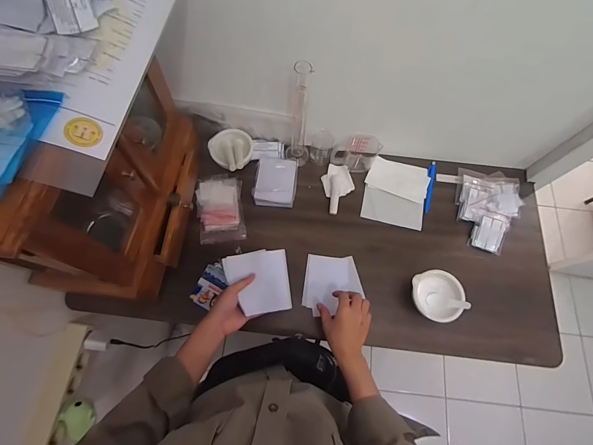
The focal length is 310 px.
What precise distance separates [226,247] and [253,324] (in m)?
0.18

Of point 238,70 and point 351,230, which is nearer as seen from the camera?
point 238,70

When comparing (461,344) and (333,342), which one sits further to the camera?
(461,344)

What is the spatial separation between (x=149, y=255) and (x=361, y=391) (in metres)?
0.43

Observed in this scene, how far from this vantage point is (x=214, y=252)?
27.33 inches

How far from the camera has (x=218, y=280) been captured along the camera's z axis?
0.66 meters

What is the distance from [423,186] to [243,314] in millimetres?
511

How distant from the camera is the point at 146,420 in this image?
1.368 ft

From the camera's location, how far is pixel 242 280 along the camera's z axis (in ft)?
1.88

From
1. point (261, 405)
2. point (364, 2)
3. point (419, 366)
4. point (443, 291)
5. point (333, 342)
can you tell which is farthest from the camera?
point (419, 366)

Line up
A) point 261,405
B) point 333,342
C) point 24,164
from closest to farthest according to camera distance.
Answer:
point 24,164 < point 261,405 < point 333,342

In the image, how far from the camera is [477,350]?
0.65 metres

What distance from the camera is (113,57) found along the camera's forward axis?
35.1cm

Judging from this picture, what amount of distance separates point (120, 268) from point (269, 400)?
315 mm

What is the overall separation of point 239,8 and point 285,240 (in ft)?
1.49

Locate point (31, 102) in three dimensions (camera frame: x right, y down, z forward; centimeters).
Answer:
(-26.3, -11.9, 31.2)

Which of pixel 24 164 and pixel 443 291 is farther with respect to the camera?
pixel 443 291

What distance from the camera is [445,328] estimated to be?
2.161ft

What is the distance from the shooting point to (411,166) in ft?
2.57

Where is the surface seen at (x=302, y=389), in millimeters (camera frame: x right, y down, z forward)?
(9, 247, 468)

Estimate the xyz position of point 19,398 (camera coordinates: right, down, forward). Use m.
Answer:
(-0.512, 0.325, 0.582)

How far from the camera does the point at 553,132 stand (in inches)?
26.33

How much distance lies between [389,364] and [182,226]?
111.9cm
